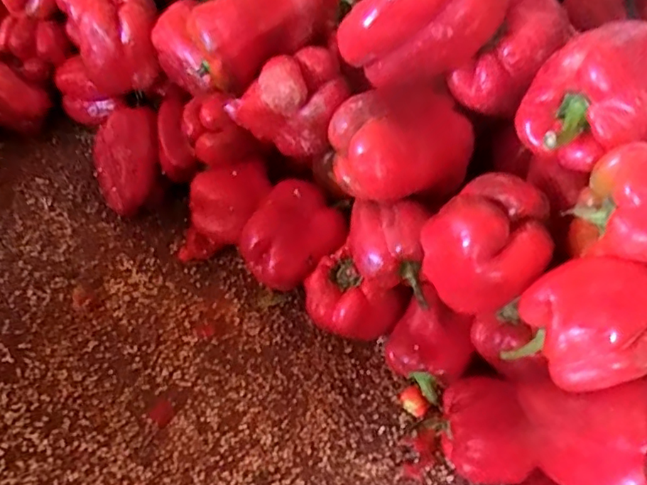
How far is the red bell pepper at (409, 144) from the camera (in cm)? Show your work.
Endpoints: (327, 136), (474, 136)
True size ~ 12.6 cm
Size in pixels = 474 - 327 = 147 px
Focal length ~ 560 px
Distance = focal length * true size / size in pixels = 560 * 12.6 / 147 = 48.0 cm
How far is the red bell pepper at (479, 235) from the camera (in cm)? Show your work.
Endpoints: (436, 293), (543, 193)
True size ~ 11.1 cm
Size in pixels = sqrt((543 - 436)**2 + (293 - 193)**2) = 146 px
Distance = focal length * true size / size in pixels = 560 * 11.1 / 146 = 42.6 cm
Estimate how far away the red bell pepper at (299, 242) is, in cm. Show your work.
Endpoints: (248, 271), (325, 197)
True size ~ 11.3 cm
Size in pixels = sqrt((325 - 248)**2 + (271 - 197)**2) = 107 px
Distance = focal length * true size / size in pixels = 560 * 11.3 / 107 = 59.1 cm
